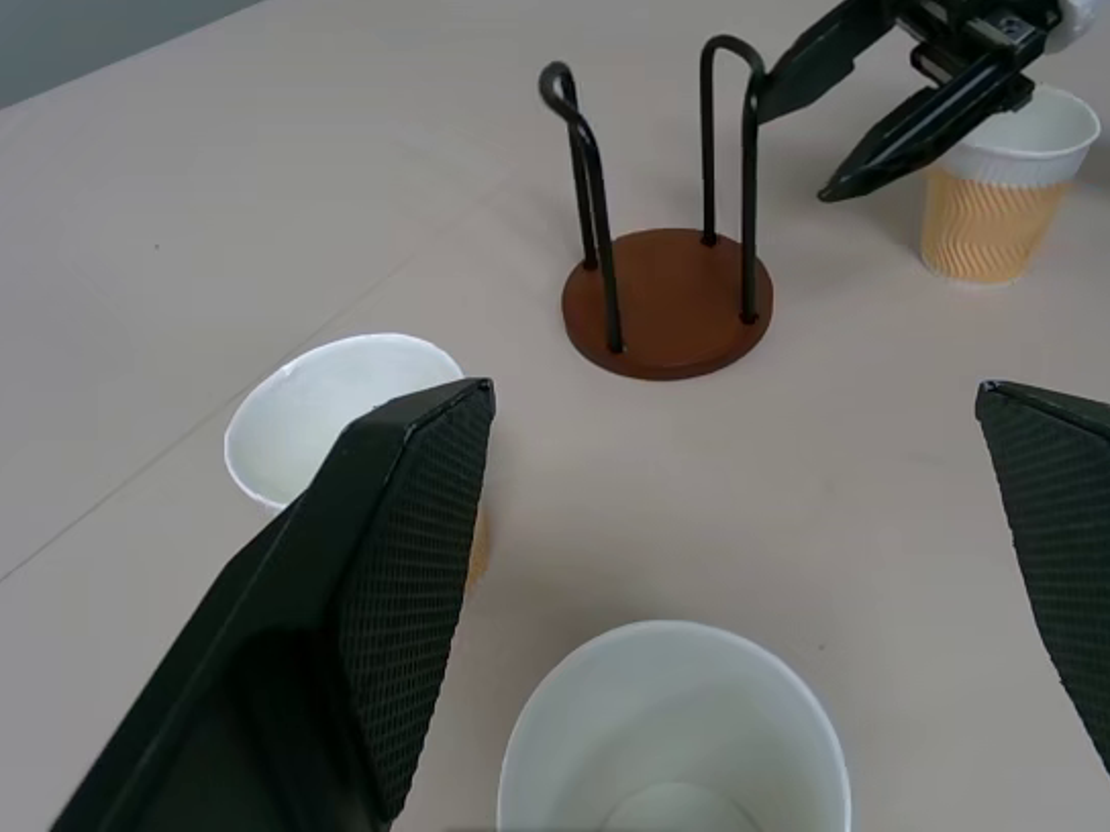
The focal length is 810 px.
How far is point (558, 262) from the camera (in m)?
0.429
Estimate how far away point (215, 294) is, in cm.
42.2
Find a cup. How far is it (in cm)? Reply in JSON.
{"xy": [670, 724], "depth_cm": 22.3}
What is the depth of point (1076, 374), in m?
0.358
